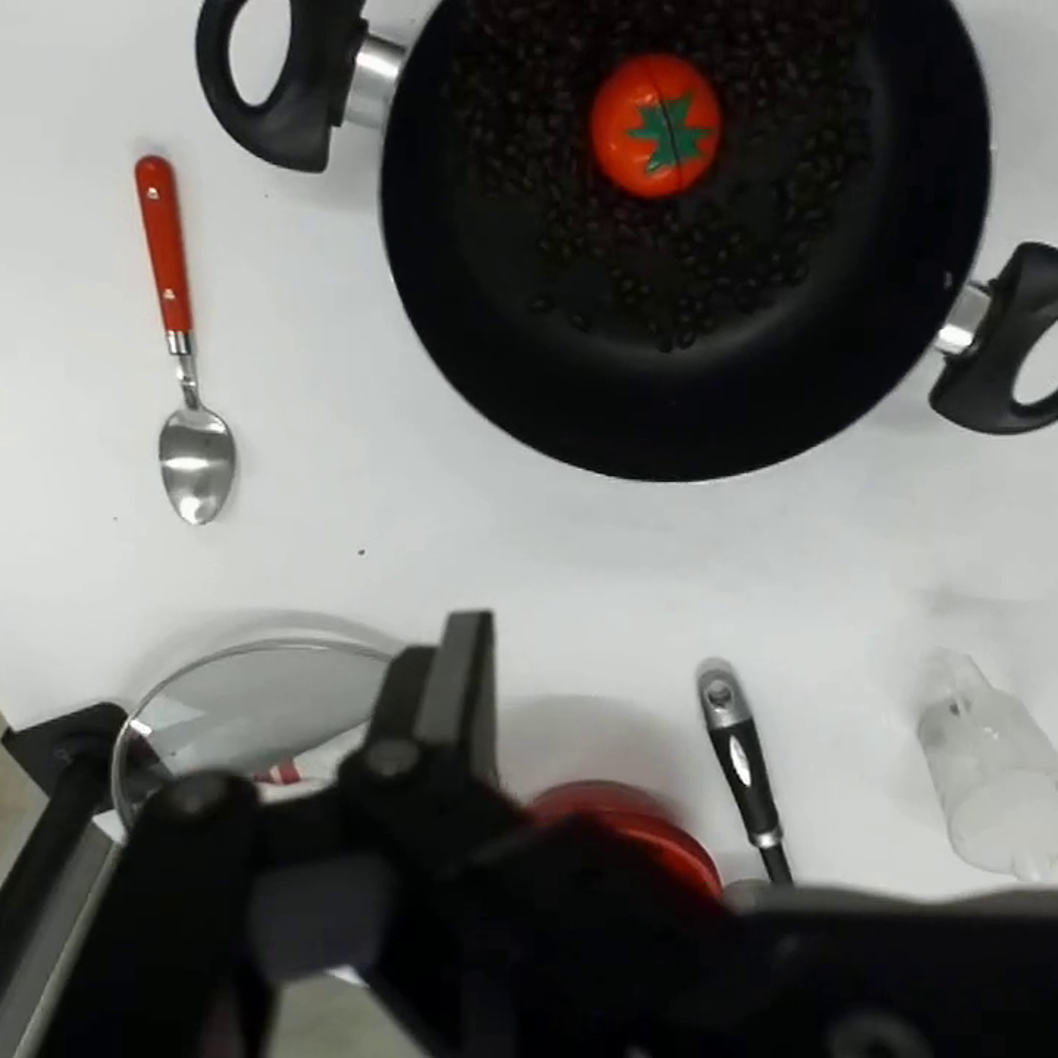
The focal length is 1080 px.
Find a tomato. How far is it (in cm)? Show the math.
Position in the image: (657, 124)
Edge pixels: (589, 127), (722, 127)
Size in pixels = 722 - 589 = 133 px
True size: about 5.7 cm
Depth = focal length * true size / size in pixels = 1080 * 5.7 / 133 = 46.3 cm
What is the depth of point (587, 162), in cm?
51.1
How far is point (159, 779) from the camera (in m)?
0.702
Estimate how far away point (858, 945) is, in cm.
9.1
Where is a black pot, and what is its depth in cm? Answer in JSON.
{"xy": [672, 419], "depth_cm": 51.7}
